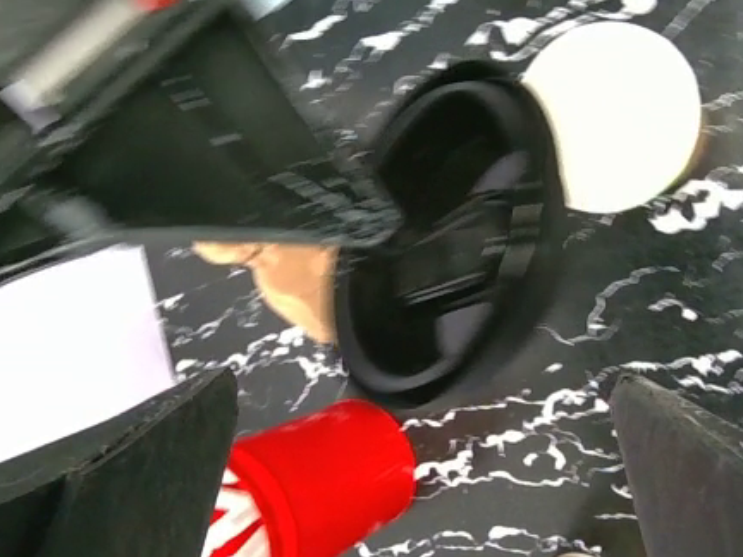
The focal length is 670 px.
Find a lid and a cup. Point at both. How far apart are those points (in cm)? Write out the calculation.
Lid: at (435, 306), depth ≈ 18.1 cm
Cup: at (313, 483), depth ≈ 44.2 cm
Difference in the image plane ≈ 14.2 cm
Depth difference = 44.2 - 18.1 = 26.1 cm
Total distance = sqrt(difference in the image plane^2 + depth difference^2) = sqrt(14.2^2 + 26.1^2) = 29.7 cm
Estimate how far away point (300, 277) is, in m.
0.502
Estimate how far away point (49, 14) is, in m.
0.123
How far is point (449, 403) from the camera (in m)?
0.150
